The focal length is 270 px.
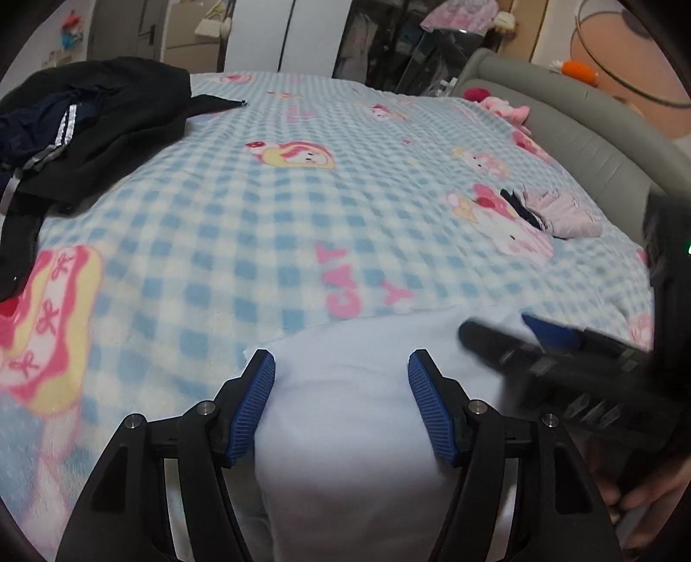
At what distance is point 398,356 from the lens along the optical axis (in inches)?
4.84

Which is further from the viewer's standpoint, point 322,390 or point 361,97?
point 361,97

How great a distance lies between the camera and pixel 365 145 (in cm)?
39.1

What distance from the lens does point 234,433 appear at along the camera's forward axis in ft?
0.219

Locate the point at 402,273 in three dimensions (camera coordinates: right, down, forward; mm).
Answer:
(45, -9, 185)

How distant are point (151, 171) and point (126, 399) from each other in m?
0.225

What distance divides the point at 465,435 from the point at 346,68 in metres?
2.137

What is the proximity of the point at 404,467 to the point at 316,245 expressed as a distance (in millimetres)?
149

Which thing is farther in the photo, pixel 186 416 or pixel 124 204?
pixel 124 204

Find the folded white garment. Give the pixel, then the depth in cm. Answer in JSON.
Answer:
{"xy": [353, 415], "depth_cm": 9.4}

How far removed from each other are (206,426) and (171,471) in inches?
1.68

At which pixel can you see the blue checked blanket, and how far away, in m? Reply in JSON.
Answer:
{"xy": [267, 207], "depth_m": 0.205}

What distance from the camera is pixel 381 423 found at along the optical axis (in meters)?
0.090

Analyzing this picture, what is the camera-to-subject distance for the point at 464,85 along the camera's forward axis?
101.6cm

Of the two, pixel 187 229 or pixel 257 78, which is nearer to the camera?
pixel 187 229

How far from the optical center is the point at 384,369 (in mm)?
116

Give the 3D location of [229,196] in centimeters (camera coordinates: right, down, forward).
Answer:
(-9.3, -7.7, 20.5)

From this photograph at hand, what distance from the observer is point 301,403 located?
3.88 inches

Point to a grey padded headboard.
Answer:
(583, 130)

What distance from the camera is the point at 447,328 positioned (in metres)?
0.138
